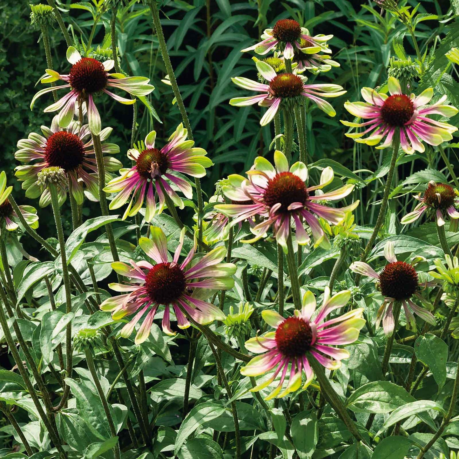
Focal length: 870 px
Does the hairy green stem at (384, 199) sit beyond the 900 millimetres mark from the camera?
No.

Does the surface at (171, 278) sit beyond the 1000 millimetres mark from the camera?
No.

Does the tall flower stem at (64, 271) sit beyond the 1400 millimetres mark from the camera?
No.

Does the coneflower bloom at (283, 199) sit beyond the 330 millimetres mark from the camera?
Yes.

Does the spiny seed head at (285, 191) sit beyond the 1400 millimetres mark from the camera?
No.

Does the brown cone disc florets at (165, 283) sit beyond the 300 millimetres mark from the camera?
Yes.

